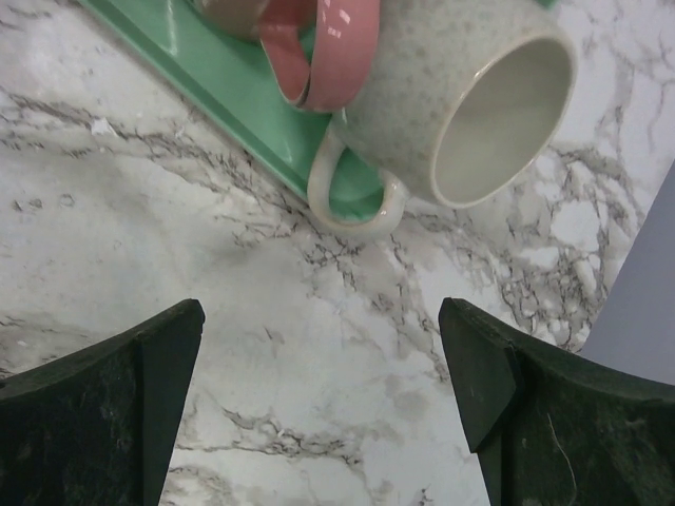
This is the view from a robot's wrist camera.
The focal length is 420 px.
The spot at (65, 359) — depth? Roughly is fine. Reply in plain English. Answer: From where the picture was taken, the spot at (65, 359) is about 9cm away.
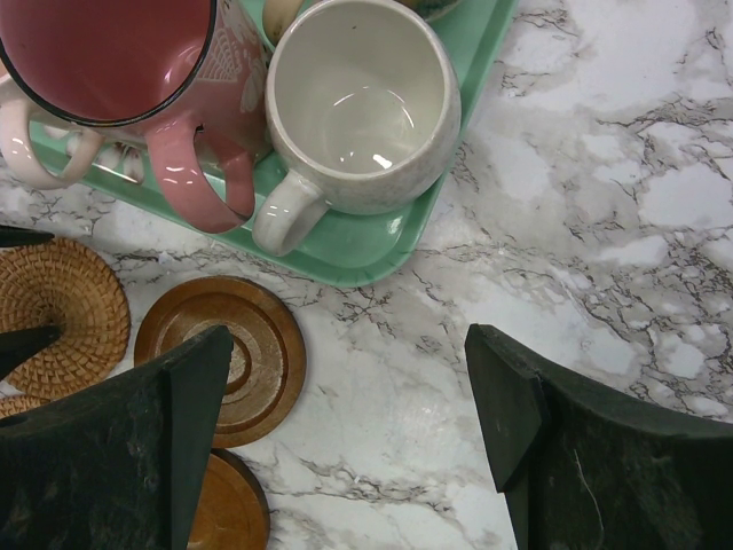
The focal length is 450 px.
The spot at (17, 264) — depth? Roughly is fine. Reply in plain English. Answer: From where the picture was taken, the spot at (17, 264) is about 29cm away.
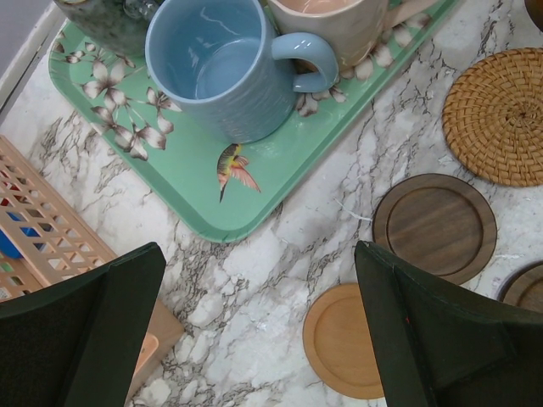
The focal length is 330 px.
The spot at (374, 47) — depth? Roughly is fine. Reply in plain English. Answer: From where the picture was taken, the spot at (374, 47) is about 28cm away.
